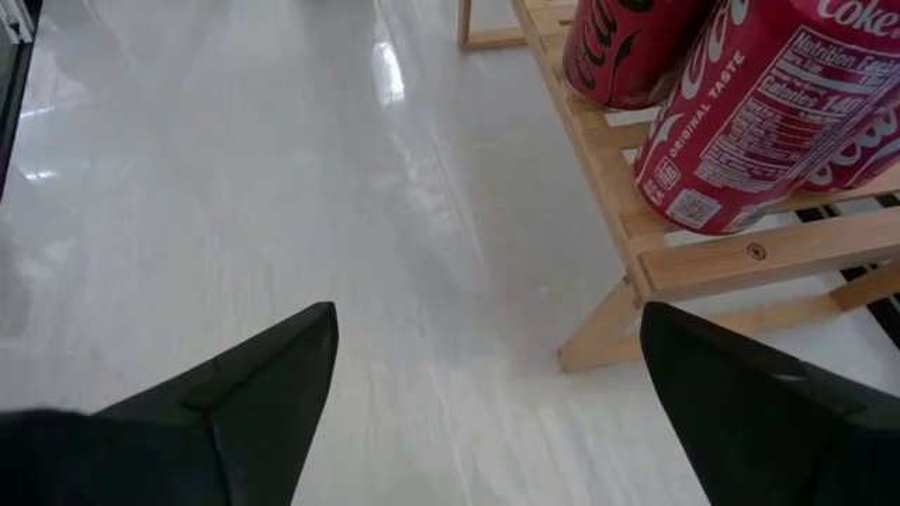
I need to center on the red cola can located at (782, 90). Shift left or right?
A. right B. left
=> A
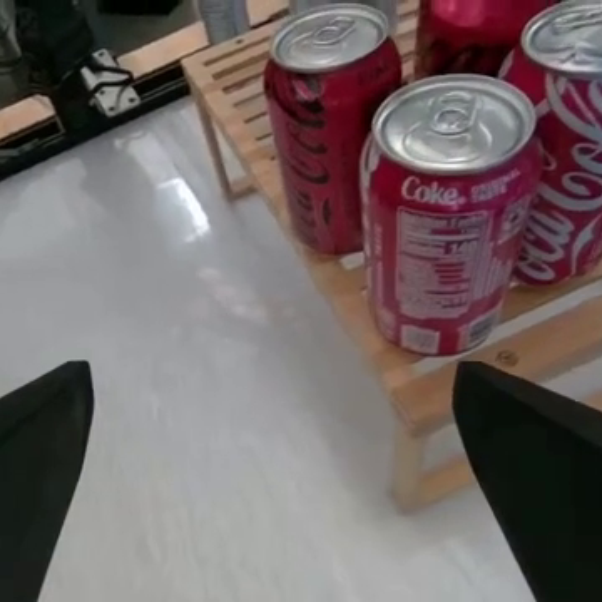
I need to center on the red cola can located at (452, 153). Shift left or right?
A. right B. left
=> A
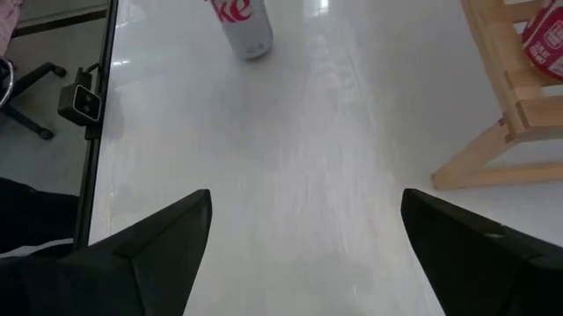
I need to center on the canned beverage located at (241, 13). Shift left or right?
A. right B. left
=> B
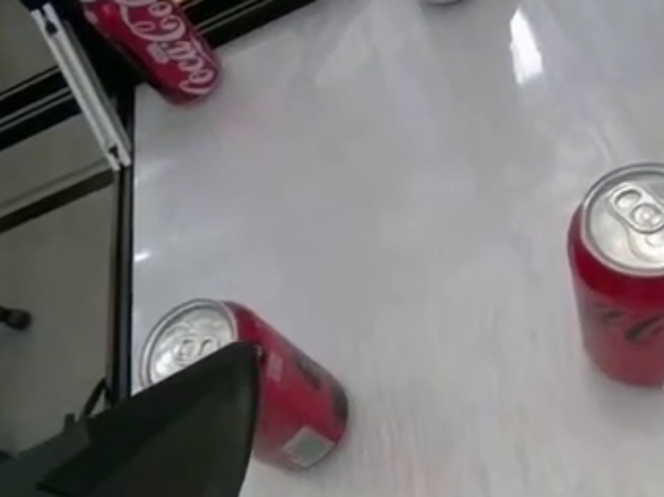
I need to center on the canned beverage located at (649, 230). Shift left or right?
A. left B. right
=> B
